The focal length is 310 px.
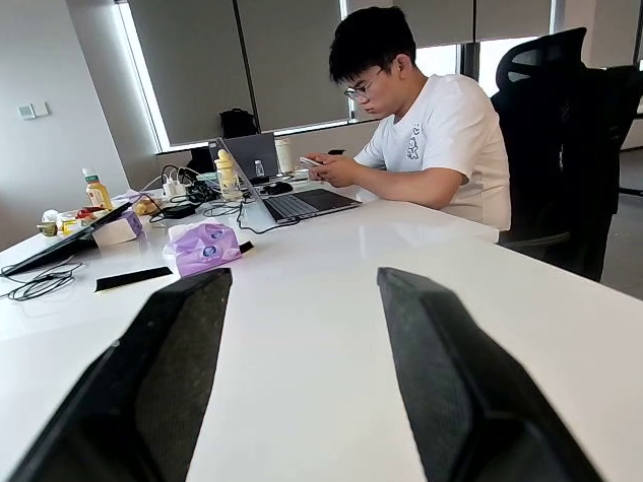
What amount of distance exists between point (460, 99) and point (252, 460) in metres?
0.874

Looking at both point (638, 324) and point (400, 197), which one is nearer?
point (638, 324)

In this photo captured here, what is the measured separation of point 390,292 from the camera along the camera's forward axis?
0.299 feet

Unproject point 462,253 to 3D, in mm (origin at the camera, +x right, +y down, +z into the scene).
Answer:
(211, 19, 468)

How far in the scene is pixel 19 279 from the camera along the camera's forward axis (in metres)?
0.622

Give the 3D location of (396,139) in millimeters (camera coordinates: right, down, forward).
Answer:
(230, -310, 975)

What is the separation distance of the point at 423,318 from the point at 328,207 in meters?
0.754

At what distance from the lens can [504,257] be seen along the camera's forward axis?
0.434 metres

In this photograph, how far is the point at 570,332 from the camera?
276 mm

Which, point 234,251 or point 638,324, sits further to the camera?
point 234,251

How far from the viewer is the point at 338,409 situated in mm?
228

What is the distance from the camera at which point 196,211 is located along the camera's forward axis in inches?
41.71

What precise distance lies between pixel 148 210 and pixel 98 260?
0.426m

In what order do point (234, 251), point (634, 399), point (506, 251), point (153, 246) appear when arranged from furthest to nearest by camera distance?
point (153, 246) > point (234, 251) > point (506, 251) > point (634, 399)

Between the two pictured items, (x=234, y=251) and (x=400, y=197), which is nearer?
(x=234, y=251)

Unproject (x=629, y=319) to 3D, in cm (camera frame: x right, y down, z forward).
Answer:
(27.9, 7.1, 28.0)

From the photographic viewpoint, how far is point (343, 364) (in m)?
0.273

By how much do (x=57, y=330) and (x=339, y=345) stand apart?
39.1 centimetres

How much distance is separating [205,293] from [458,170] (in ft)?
2.577

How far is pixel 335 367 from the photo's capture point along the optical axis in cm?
27.0

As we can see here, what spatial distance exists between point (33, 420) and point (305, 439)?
0.248 metres

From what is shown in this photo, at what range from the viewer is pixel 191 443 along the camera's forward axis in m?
0.068

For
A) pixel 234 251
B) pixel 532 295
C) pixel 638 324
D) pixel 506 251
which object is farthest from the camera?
pixel 234 251
